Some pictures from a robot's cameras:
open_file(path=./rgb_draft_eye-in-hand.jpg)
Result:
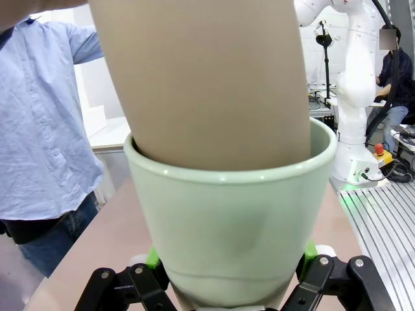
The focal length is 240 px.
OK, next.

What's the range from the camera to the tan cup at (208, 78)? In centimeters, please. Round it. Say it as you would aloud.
Five centimetres
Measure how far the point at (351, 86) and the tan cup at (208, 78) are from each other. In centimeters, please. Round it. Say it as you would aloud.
Seventy-seven centimetres
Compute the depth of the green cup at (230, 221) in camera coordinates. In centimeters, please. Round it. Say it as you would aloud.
Six centimetres
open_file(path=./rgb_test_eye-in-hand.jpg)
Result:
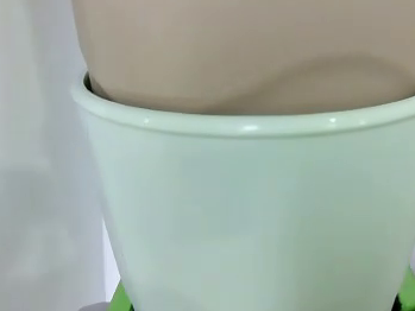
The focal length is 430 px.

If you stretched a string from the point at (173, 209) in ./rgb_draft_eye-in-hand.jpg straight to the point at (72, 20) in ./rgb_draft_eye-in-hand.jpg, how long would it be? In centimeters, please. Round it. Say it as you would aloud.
Two hundred ten centimetres
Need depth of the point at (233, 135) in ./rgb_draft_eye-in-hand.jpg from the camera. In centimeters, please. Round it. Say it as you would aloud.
Six centimetres
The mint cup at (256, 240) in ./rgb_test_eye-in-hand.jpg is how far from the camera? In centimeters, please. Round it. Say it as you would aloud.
Seven centimetres
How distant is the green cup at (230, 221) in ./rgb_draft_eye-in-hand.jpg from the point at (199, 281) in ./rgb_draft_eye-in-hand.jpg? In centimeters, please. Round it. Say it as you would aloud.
Four centimetres
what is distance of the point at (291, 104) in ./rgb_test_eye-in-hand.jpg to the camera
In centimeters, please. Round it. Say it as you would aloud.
Six centimetres
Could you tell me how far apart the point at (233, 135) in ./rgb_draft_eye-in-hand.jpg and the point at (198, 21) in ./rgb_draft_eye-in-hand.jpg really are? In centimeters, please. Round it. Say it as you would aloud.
Three centimetres
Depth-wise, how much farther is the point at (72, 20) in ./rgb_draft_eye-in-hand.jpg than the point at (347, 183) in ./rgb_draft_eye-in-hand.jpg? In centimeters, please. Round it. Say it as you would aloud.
Sixty-seven centimetres
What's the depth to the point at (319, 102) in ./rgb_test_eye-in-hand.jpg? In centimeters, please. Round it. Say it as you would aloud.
Six centimetres
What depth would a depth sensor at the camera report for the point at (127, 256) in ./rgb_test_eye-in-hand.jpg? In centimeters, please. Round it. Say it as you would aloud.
Eight centimetres
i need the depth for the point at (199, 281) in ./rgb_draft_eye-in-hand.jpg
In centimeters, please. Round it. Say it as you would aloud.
Nine centimetres
